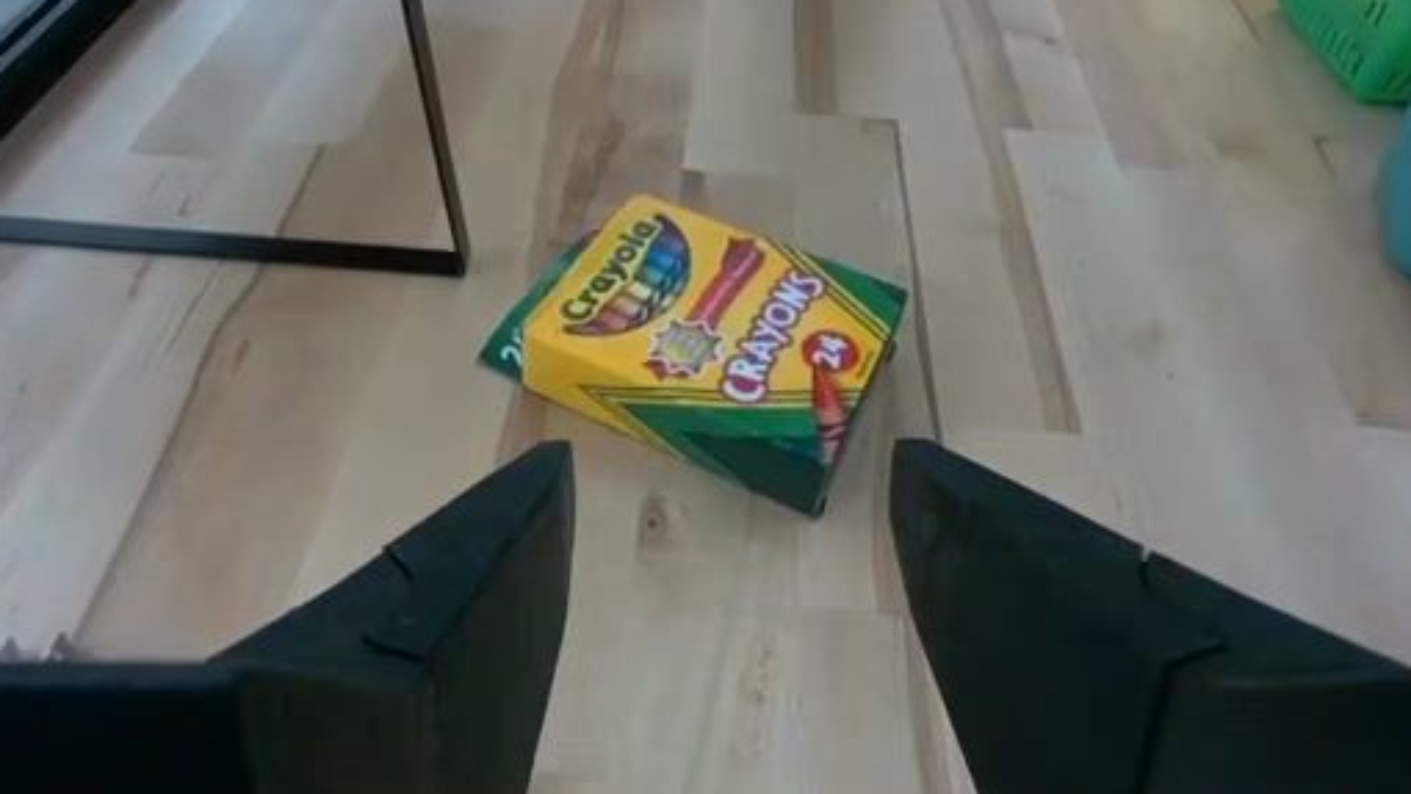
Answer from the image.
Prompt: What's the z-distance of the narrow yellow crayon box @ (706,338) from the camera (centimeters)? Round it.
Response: About 26 cm.

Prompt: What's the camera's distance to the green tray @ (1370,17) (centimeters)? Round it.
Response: About 38 cm.

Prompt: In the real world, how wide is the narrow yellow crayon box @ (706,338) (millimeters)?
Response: About 96 mm.

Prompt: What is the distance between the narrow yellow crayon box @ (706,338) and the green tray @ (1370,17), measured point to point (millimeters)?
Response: About 340 mm.

